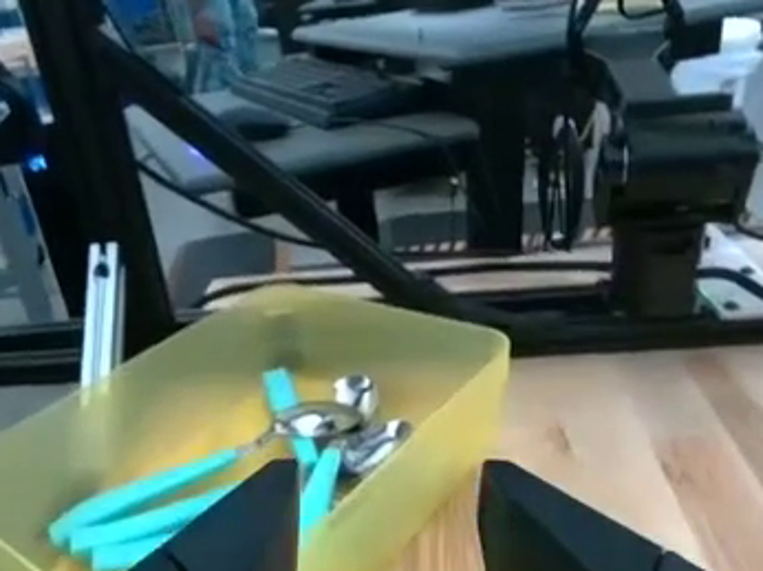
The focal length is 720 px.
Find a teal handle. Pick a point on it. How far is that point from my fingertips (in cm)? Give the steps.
Where the fingertips would meet: pixel (394, 491), depth ≈ 10.9 cm
Teal handle: pixel (164, 483), depth ≈ 40.4 cm
Ahead = object depth − fingertip depth = 40.4 − 10.9 = 29.5 cm
Right of the fingertips ≈ -10.1 cm
Down from the fingertips ≈ 4.6 cm
Straight-line distance = √(ahead² + right² + down²) = √(29.5² + (-10.1)² + 4.6²) = 31.5 cm
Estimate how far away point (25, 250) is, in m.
1.840
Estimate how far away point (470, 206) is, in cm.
87.1
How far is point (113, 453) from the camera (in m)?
0.419
